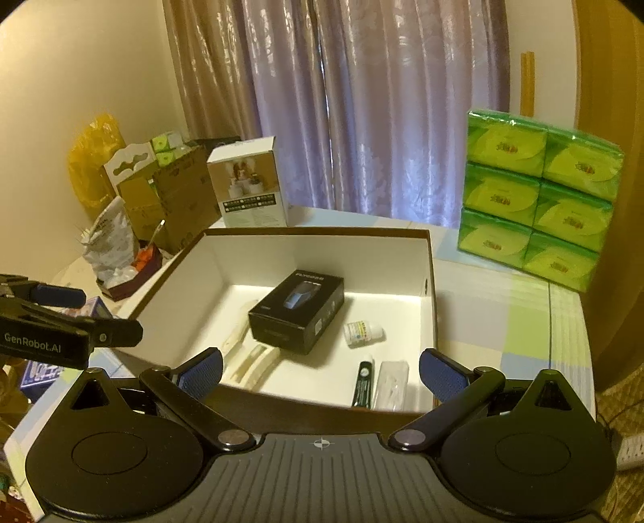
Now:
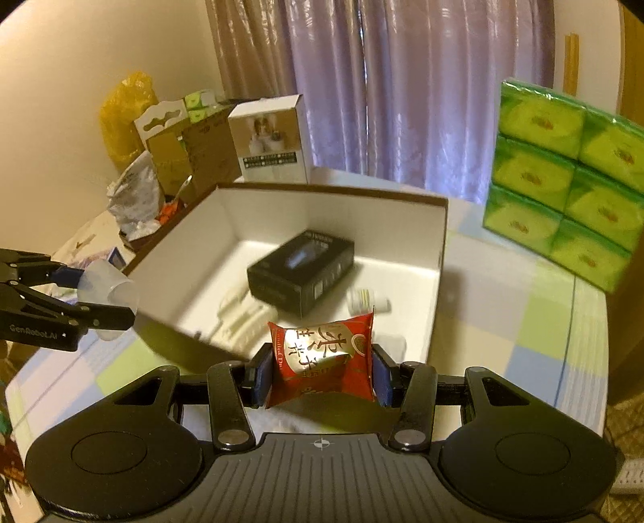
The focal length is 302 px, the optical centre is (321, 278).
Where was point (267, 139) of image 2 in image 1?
[246, 183]
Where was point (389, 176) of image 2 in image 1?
[355, 205]
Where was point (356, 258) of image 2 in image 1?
[347, 293]
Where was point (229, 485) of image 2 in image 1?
on the gripper
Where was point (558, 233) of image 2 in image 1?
[529, 246]
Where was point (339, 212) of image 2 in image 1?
[328, 251]
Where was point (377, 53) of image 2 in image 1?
[338, 85]
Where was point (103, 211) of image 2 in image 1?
[77, 258]
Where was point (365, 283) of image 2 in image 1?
[359, 316]
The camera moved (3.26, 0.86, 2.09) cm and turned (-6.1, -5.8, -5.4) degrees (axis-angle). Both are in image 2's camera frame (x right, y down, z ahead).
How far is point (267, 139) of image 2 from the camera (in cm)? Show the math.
Match in image 1: (246, 183)
Lens distortion: too large to triangulate
Estimated depth ≈ 52.4 cm
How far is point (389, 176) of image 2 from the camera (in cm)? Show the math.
Match in image 1: (355, 205)
Lens distortion: too large to triangulate
Estimated depth ≈ 148.6 cm
